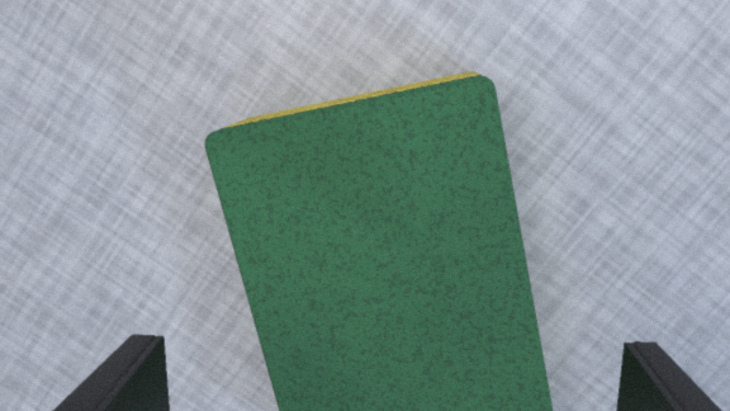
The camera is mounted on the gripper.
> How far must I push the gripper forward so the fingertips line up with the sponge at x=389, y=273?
3.8 cm ahead.
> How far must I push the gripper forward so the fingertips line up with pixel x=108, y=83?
7.1 cm ahead.
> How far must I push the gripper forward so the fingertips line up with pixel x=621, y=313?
6.3 cm ahead.
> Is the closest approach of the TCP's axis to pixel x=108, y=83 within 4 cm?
no
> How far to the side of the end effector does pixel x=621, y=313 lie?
That's 6.8 cm to the right.
